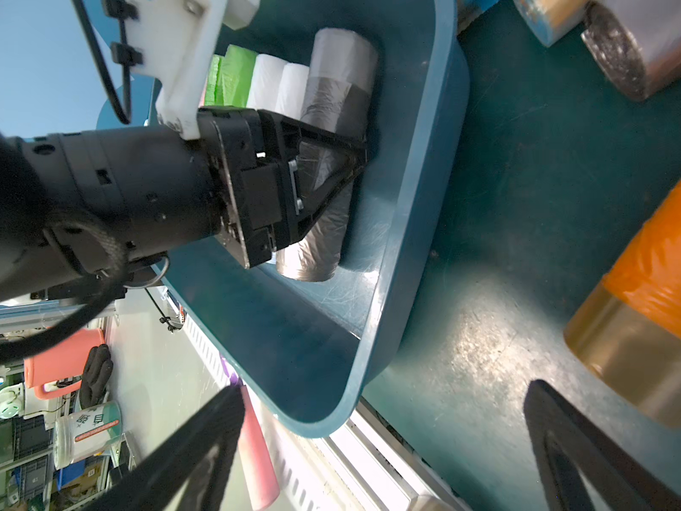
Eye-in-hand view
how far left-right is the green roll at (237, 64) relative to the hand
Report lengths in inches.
5.1 left
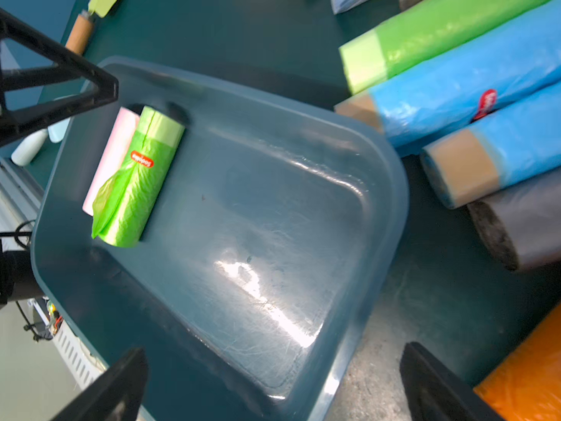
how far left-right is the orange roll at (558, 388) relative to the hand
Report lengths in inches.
5.8 right
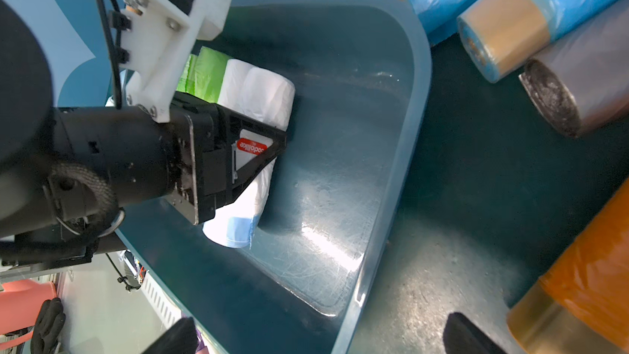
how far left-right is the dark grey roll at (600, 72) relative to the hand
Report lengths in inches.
5.0 right
